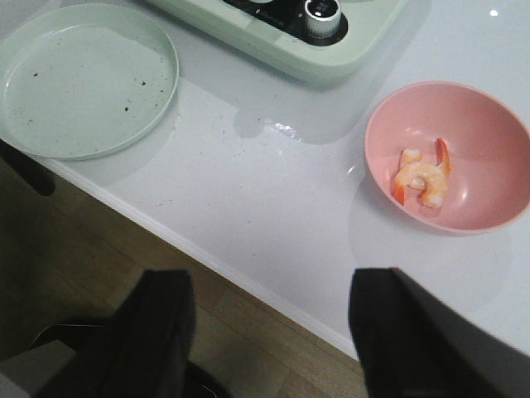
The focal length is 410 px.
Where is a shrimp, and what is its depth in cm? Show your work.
Position in the image: (435, 176)
Edge pixels: (402, 169), (448, 175)
Size in the image = √((448 − 402)² + (175 − 169)²) = 46 px
Actual size ≈ 4.1 cm
Distance from the camera = focal length × actual size / size in the image = 410 × 4.1 / 46 = 36.5 cm
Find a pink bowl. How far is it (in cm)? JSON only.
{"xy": [486, 138], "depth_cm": 35.6}
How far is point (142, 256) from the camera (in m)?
1.166
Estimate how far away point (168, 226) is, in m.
0.354
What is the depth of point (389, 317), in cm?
9.0
